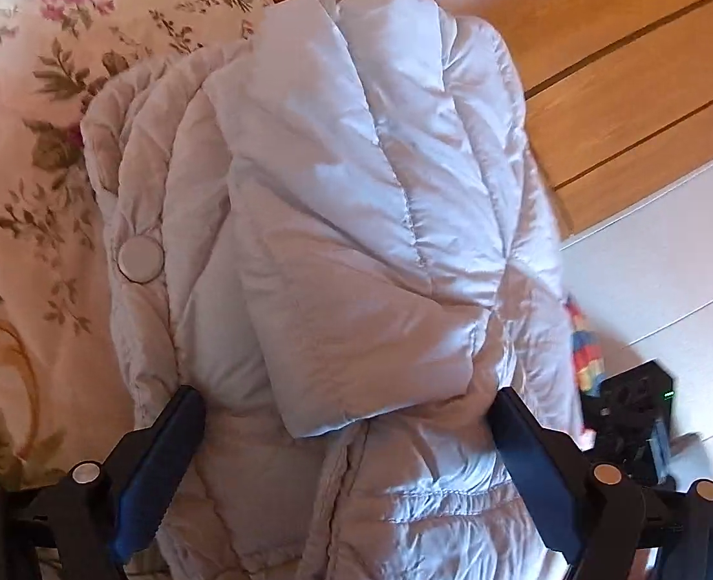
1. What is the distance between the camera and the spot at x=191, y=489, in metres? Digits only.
0.098
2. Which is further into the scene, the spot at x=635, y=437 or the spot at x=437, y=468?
spot at x=635, y=437
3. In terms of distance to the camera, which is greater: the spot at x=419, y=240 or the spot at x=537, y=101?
spot at x=537, y=101
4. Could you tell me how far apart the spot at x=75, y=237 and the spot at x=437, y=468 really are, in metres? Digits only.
0.140
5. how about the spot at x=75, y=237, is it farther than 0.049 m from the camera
yep
